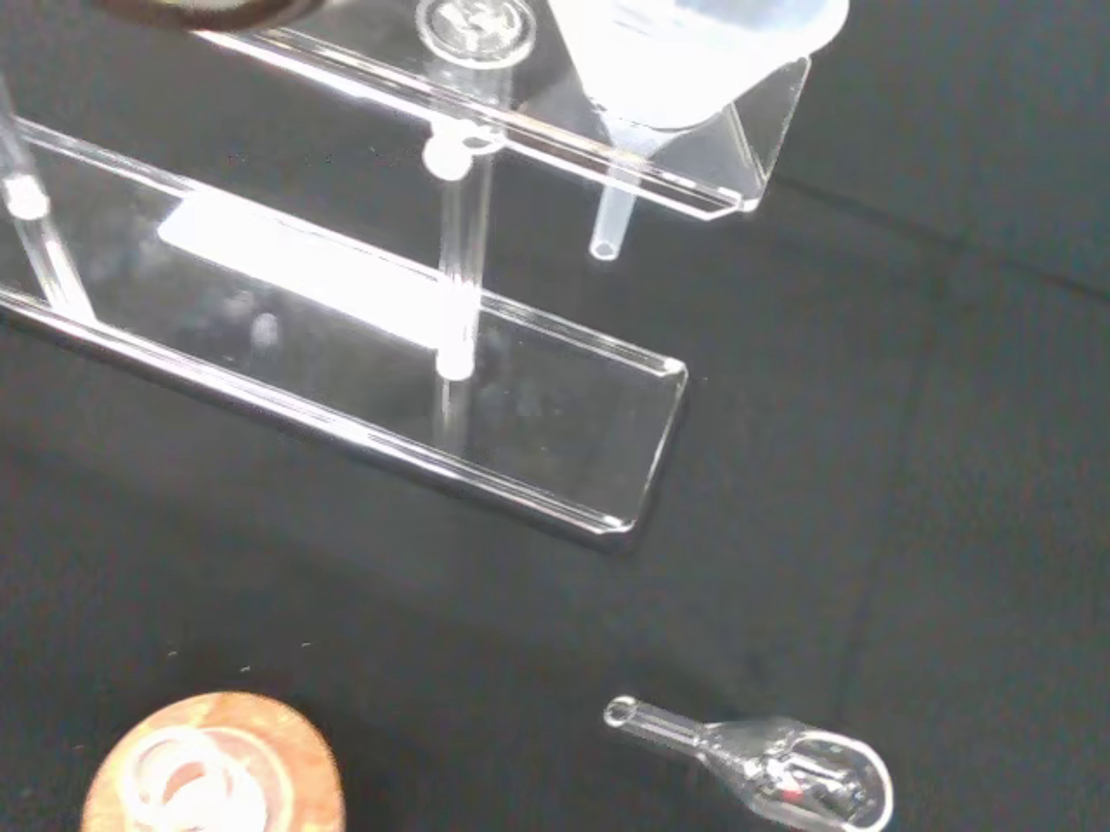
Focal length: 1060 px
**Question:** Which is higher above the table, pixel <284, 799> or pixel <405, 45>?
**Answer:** pixel <405, 45>

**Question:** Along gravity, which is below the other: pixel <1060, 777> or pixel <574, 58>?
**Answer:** pixel <1060, 777>

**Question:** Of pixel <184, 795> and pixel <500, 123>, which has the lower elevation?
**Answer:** pixel <184, 795>

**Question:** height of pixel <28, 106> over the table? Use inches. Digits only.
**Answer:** 0.0

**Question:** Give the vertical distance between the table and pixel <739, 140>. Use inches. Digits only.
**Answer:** 7.4

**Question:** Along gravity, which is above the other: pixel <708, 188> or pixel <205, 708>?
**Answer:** pixel <708, 188>

